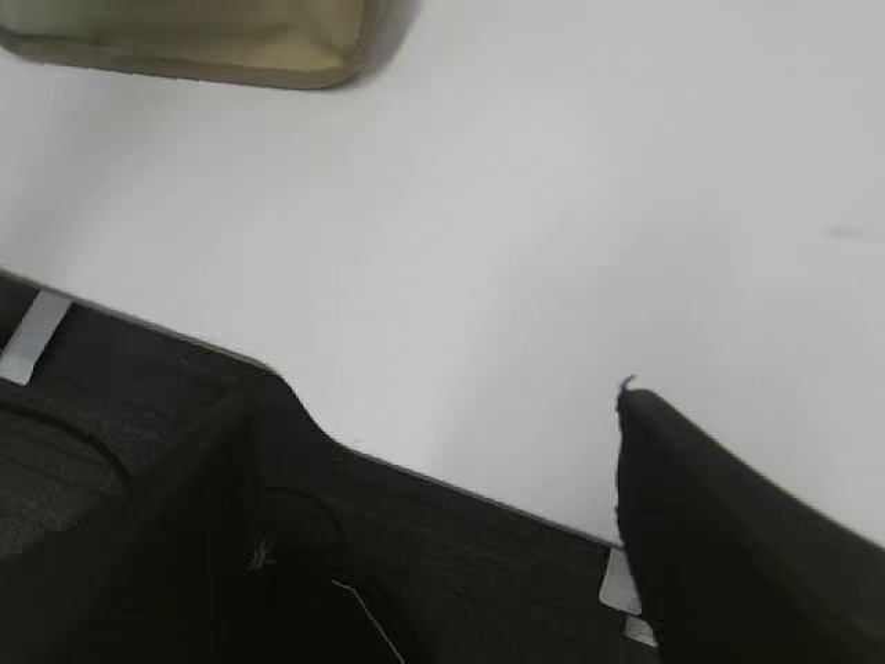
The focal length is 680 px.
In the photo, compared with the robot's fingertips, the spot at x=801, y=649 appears lower.
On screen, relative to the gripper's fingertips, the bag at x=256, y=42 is higher.
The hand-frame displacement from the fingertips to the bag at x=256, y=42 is 0.095 metres to the left, 0.050 metres up and 0.307 metres forward.
